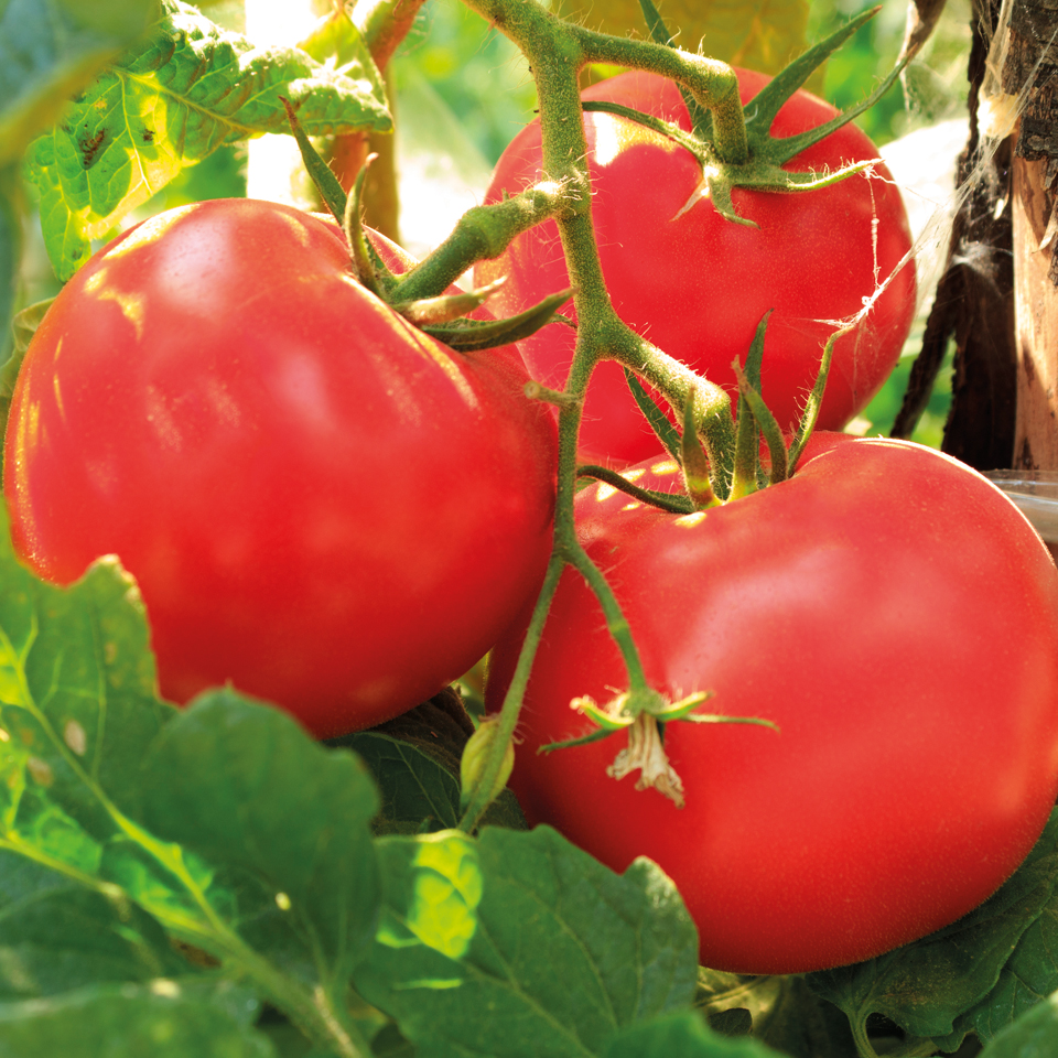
Is the distance from the camera to the tomato plant leaf seen at <272, 829> smaller than the distance from the camera to the ripe red tomato seen at <278, 464>? True or false? true
How far does the small green bud seen at <479, 758> sit from the red tomato seen at <716, 265>? Answer in a sentence. I get 10.9 cm.
How far back from the lens is the spot at <191, 239>? Tell me briefly. About 23.3 cm.
Figure out the depth difference between the red tomato seen at <716, 265> and the closer green calyx seen at <429, 293>
Tell me briefly. 4.8 cm more distance.
If I'm looking through this camera, how far away is the small green bud? Answer in a sentence. It's about 23.3 cm away.
Kindly provide the distance between the tomato plant leaf seen at <272, 829> and the green calyx seen at <429, 293>. Tell me briefly. About 9.1 cm.
